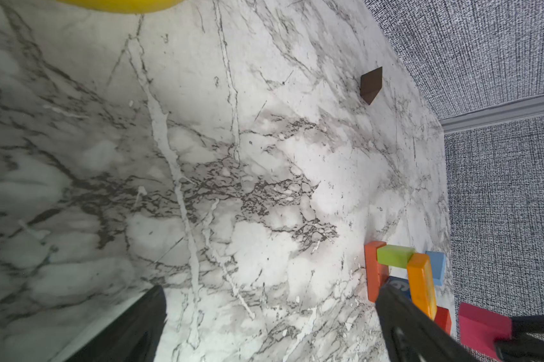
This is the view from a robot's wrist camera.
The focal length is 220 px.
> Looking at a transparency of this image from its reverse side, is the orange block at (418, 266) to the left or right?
left
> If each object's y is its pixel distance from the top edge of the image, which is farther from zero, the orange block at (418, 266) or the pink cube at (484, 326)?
the pink cube
